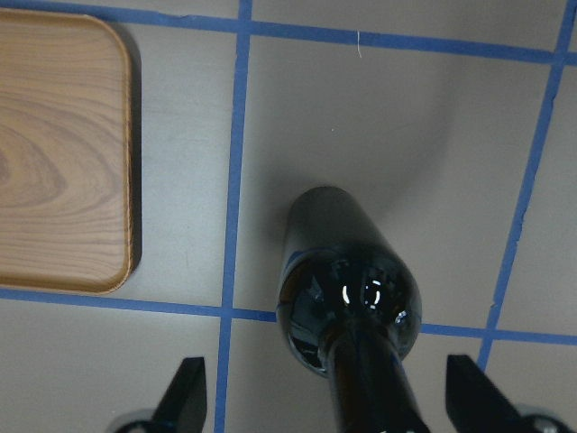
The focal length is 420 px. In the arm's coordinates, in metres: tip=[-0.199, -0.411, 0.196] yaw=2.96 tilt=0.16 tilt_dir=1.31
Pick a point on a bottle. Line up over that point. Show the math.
Bottle: pixel (348, 271)
Going straight down, the gripper lands at: (323, 367)
Error right in the image ≈ 0.014 m
Error up in the image ≈ 0.023 m
Image right, in the arm's axes = (cos(yaw), sin(yaw)) = (cos(2.96), sin(2.96)) = (-0.984, 0.181)
Image up, in the arm's axes = (-sin(yaw), cos(yaw)) = (-0.181, -0.984)
Move = error right * image right + error up * image up = 0.014 * (-0.984, 0.181) + 0.023 * (-0.181, -0.984) = (-0.018, -0.020) m
New position = tip + move = (-0.199, -0.411) + (-0.018, -0.020) = (-0.217, -0.431) m
Distance to move = sqrt((-0.018)^2 + (-0.020)^2) = 0.027 m
Lined up already (within 0.02 m)? 0.027 >= 0.02, so no
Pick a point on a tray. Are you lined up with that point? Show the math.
Tray: pixel (55, 153)
Going straight down, the gripper lands at: (323, 367)
Error right in the image ≈ -0.205 m
Error up in the image ≈ 0.061 m
Image right, in the arm's axes = (cos(yaw), sin(yaw)) = (cos(2.96), sin(2.96)) = (-0.984, 0.181)
Image up, in the arm's axes = (-sin(yaw), cos(yaw)) = (-0.181, -0.984)
Move = error right * image right + error up * image up = -0.205 * (-0.984, 0.181) + 0.061 * (-0.181, -0.984) = (0.191, -0.097) m
New position = tip + move = (-0.199, -0.411) + (0.191, -0.097) = (-0.008, -0.508) m
Distance to move = sqrt(0.191^2 + (-0.097)^2) = 0.214 m
Lined up (within 0.02 m)? 0.214 >= 0.02, so no
